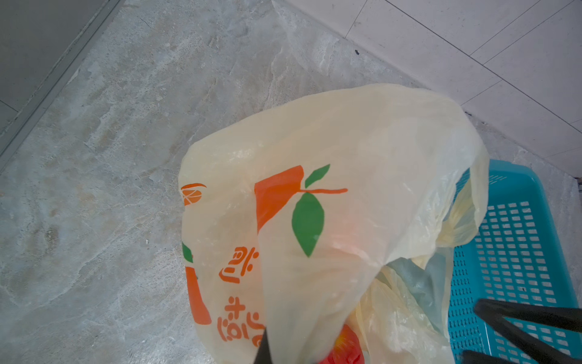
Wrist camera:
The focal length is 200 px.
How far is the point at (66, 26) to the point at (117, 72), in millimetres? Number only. 96
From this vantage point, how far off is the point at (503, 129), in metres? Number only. 0.520
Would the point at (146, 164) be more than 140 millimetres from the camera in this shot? Yes.
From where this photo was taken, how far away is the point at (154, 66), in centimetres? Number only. 29.5
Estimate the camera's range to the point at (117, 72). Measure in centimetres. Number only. 27.9
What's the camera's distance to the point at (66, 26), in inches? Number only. 11.1
